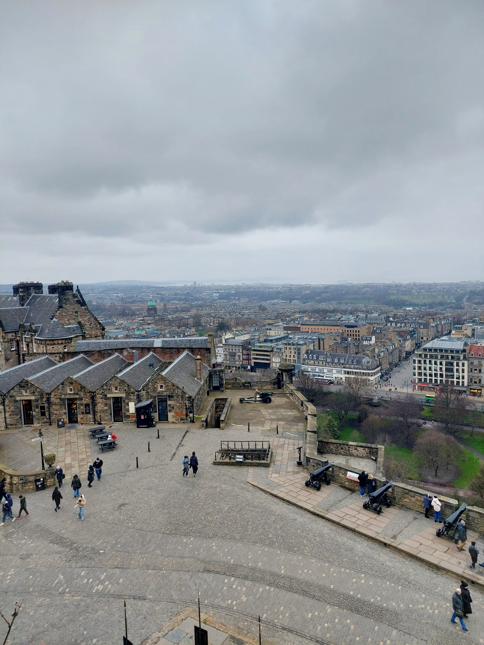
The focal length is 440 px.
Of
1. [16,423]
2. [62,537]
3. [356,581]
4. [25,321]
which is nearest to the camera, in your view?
[356,581]

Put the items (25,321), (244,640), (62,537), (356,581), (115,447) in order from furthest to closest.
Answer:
(25,321) > (115,447) > (62,537) > (356,581) > (244,640)

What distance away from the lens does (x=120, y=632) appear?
10305 millimetres

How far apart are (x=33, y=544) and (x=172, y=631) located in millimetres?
6617

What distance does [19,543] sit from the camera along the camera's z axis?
14.3 m

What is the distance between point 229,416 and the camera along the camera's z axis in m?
28.0

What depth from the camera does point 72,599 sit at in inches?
454

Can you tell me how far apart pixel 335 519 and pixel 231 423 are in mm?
12431

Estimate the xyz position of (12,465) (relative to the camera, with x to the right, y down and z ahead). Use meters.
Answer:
(-11.06, 6.88, 21.16)

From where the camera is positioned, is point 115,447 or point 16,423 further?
point 16,423

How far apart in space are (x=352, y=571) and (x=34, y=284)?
4270cm

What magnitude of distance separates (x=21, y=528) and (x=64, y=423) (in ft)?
41.7

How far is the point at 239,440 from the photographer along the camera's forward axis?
74.5 feet

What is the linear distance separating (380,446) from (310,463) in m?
4.64

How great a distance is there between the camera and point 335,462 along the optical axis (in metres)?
17.9

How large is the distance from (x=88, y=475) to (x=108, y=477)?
1.16 metres

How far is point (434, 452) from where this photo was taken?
7038cm

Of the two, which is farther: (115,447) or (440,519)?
(115,447)

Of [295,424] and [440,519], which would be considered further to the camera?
[295,424]

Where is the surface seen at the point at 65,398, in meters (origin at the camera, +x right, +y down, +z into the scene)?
(-11.11, 4.81, 27.66)

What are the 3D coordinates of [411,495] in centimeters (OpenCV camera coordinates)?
(603, 616, 1561)

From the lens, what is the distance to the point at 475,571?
39.4 feet

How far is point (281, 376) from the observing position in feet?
114
